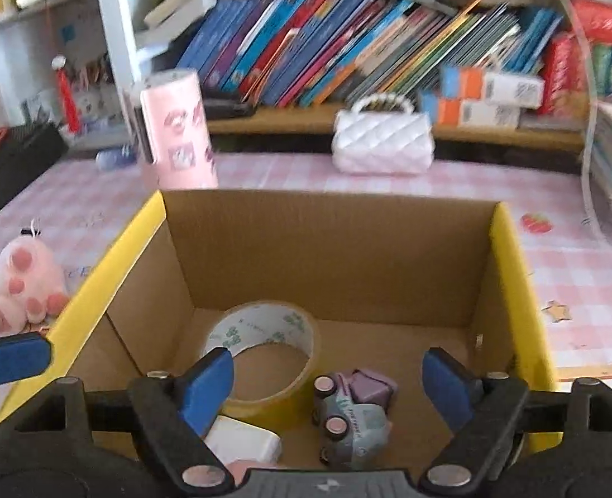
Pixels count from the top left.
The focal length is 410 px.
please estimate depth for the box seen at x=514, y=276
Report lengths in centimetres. 20.3 cm
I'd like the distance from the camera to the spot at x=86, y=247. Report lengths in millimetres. 455 mm
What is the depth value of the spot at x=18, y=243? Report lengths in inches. 12.9 in
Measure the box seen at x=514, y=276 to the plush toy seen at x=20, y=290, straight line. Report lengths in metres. 0.402 m
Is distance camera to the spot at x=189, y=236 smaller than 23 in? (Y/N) Y
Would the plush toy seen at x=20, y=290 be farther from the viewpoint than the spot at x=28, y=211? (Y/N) N
